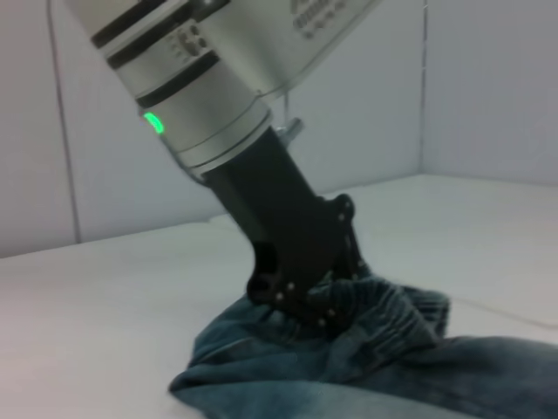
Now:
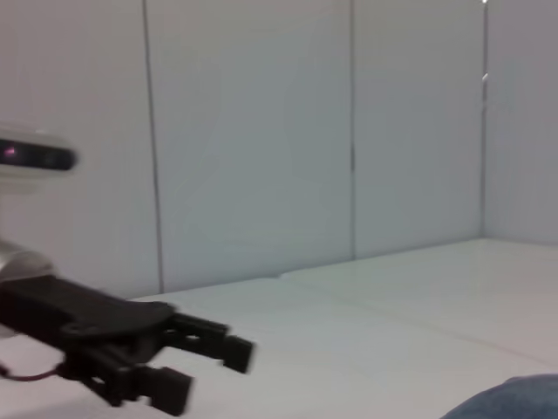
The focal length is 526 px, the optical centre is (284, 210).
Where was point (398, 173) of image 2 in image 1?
[335, 108]
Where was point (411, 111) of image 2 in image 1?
[348, 41]
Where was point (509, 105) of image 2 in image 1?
[449, 34]
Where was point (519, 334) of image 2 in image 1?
[447, 274]
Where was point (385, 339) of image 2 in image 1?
hidden
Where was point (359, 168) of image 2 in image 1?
[293, 104]
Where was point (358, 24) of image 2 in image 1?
out of view
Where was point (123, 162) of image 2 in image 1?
[20, 98]
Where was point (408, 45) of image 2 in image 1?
out of view
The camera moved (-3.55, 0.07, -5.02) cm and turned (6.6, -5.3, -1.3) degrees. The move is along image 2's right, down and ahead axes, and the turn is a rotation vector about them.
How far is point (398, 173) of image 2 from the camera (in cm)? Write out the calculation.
Same point in image 1: (335, 108)
Lens distortion: small
Without the rotation = (335, 108) rotated by (-6.6, 5.3, 1.3) degrees = (385, 171)
Shift in x = 385 - 398 = -13 px
Pixels from centre = 385 - 284 = 101 px
Depth = (focal length × move right - pixels from centre × move ahead) / shift = (526 × (-3.55) - 101 × (-5.02)) / (-13) = (-1867.3 - (-507.02)) / (-13) = -1360.28 / (-13) = 104.6 cm
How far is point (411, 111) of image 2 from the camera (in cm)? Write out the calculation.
Same point in image 1: (348, 41)
Lens distortion: small
Without the rotation = (348, 41) rotated by (-6.6, 5.3, 1.3) degrees = (399, 106)
Shift in x = 399 - 411 = -12 px
Pixels from centre = 399 - 284 = 115 px
Depth = (focal length × move right - pixels from centre × move ahead) / shift = (526 × (-3.55) - 115 × (-5.02)) / (-12) = (-1867.3 - (-577.3)) / (-12) = -1290 / (-12) = 107.5 cm
